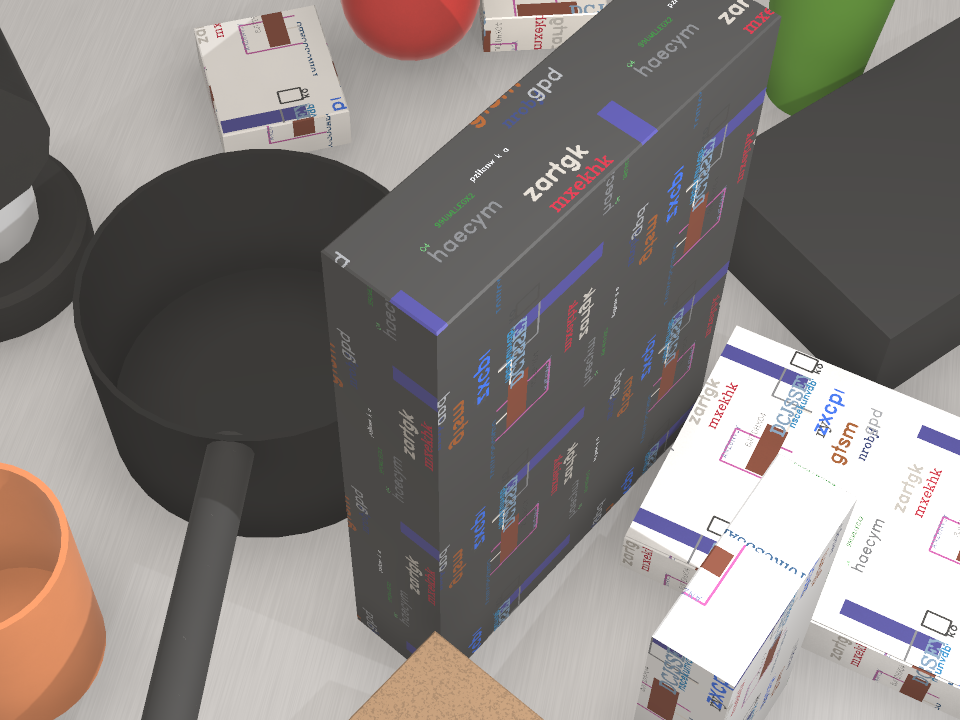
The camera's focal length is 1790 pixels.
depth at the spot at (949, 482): 86 cm
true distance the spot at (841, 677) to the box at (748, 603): 20 cm
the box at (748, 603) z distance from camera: 66 cm
